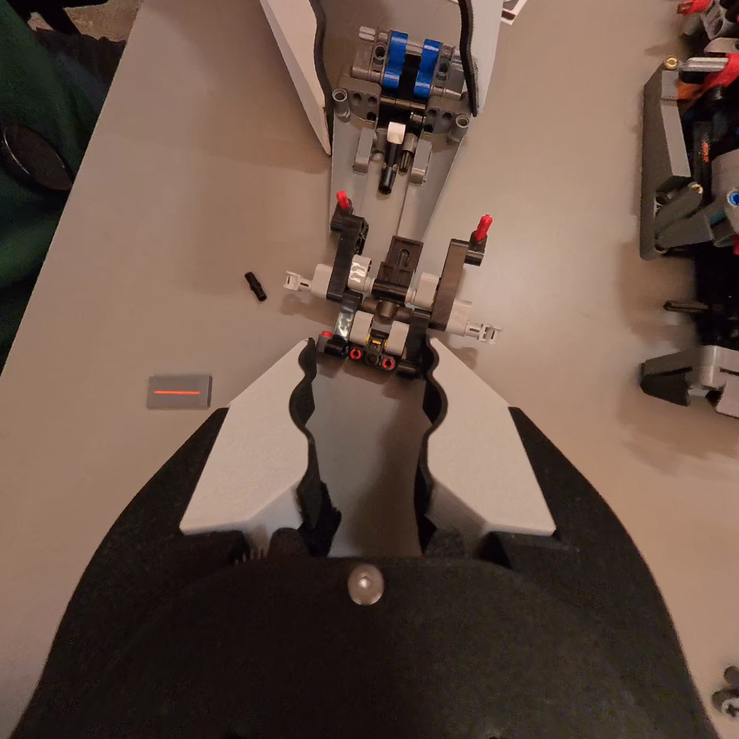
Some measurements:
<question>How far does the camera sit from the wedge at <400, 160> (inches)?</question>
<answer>6.6 inches</answer>
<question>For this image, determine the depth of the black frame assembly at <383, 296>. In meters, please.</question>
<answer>0.142 meters</answer>
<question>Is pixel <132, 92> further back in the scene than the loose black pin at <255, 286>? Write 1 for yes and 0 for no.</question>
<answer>1</answer>
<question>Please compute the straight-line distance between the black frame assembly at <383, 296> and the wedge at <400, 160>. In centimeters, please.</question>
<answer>8.3 centimeters</answer>
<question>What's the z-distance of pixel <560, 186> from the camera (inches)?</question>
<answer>6.4 inches</answer>
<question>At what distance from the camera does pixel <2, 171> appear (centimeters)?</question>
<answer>16.3 centimeters</answer>
